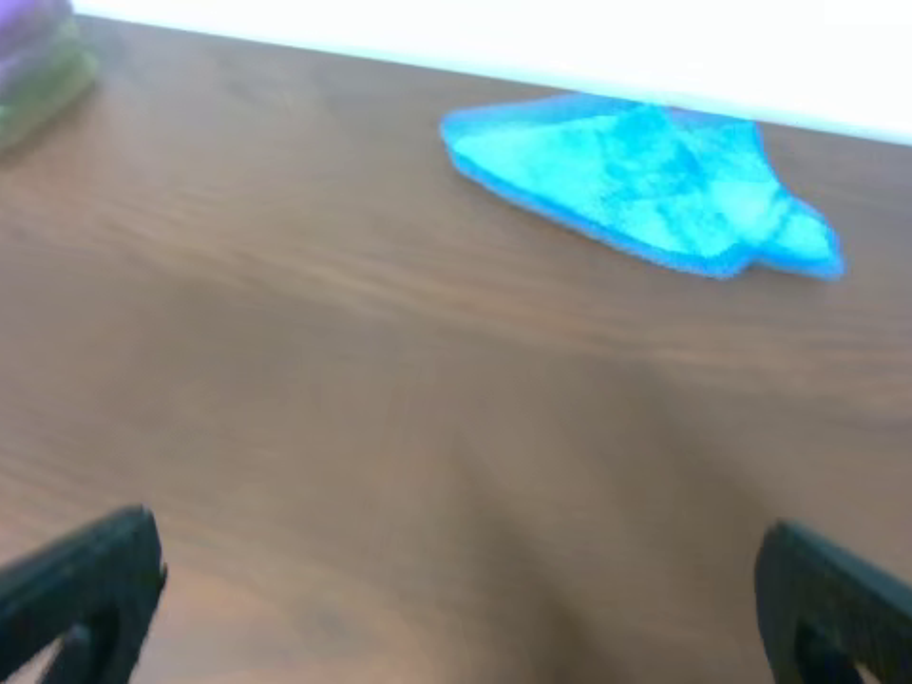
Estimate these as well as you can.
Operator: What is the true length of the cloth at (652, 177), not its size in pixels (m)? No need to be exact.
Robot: 0.28
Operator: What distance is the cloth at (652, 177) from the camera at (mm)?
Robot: 439
